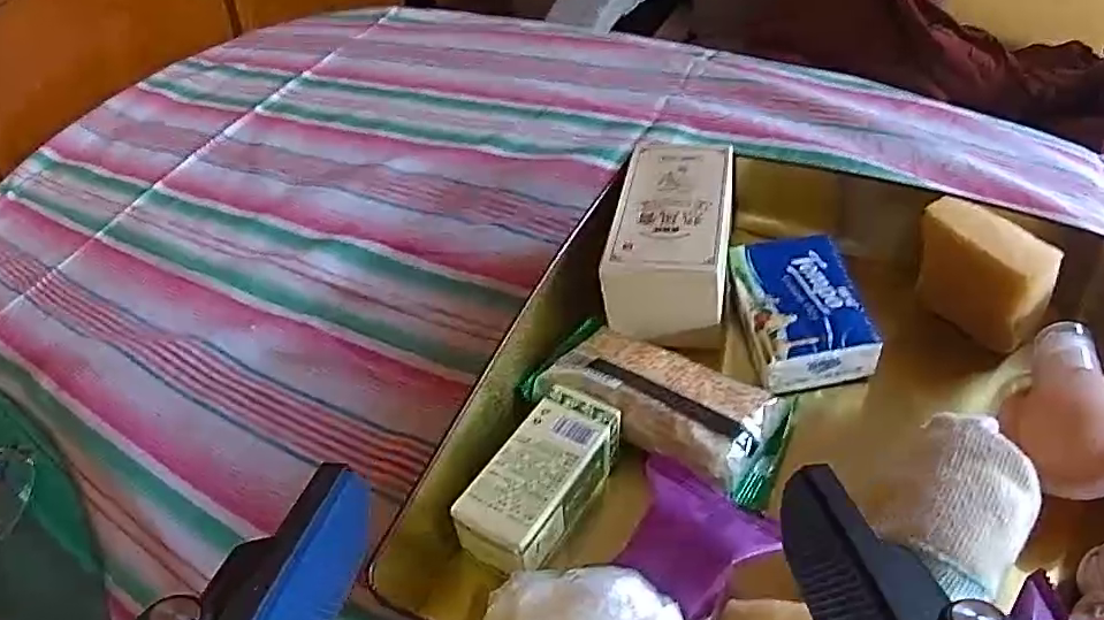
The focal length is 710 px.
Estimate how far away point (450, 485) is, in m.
0.239
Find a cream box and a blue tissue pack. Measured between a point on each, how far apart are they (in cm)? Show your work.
Cream box: pixel (668, 242), depth ≈ 30.4 cm
Blue tissue pack: pixel (802, 314), depth ≈ 29.2 cm
Offset in the image plane ≈ 6.5 cm
Depth offset = 30.4 - 29.2 = 1.2 cm
Straight-line distance = sqrt(offset in the image plane^2 + depth offset^2) = sqrt(6.5^2 + 1.2^2) = 6.6 cm
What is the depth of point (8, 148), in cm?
54.5
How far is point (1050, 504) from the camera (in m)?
0.242
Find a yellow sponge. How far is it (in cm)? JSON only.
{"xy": [988, 273], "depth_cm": 28.5}
